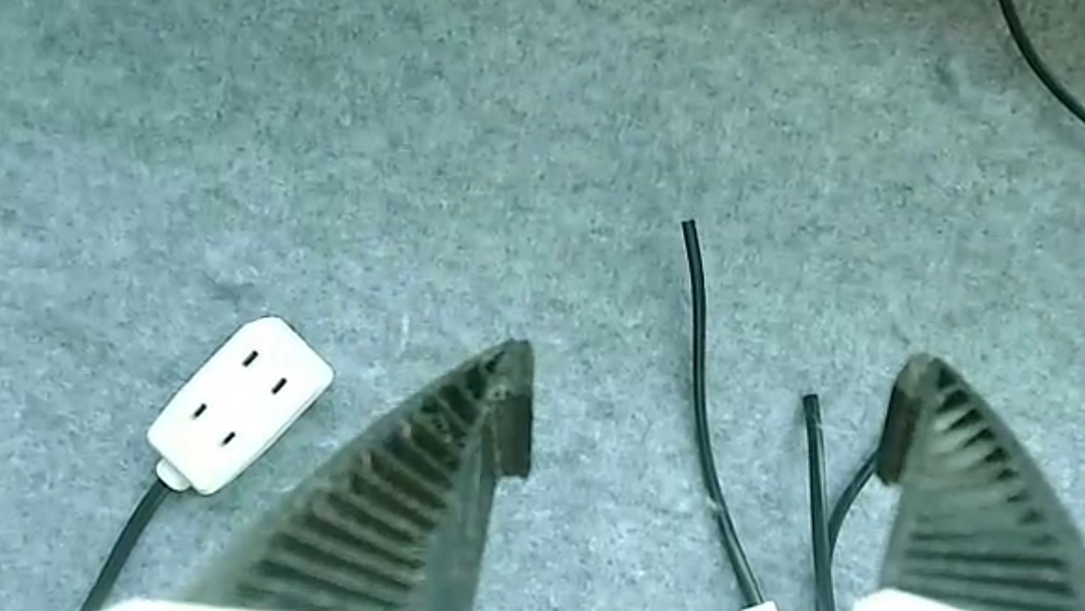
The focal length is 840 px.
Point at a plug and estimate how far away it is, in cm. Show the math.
Location: (262, 380)
Endpoints: (162, 480), (302, 340)
Size in the image = sqrt((302 - 162)^2 + (480 - 340)^2) = 198 px
True size: about 6.0 cm
Distance from the camera = focal length * true size / size in the image = 840 * 6.0 / 198 = 25.5 cm
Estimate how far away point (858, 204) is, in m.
0.305
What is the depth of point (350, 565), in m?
0.084
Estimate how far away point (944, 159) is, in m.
0.311
